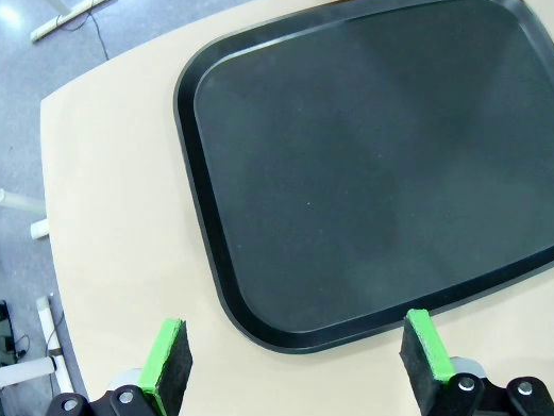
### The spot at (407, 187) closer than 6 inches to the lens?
no

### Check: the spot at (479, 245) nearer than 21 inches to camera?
yes

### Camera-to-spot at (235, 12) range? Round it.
~13 inches

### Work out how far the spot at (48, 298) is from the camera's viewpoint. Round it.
~50 inches

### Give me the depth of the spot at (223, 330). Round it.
~11 inches

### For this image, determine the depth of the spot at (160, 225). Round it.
~12 inches

